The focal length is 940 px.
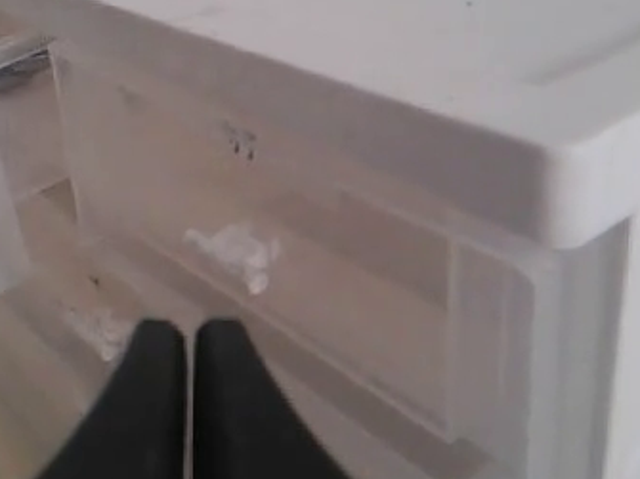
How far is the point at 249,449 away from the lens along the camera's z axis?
0.287 feet

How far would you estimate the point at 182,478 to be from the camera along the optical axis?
0.098 metres

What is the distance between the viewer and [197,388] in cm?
10.1

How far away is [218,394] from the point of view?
98 millimetres

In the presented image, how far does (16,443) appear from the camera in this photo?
1.377 ft

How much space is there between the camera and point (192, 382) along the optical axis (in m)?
0.102

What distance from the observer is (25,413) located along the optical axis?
42.5 cm
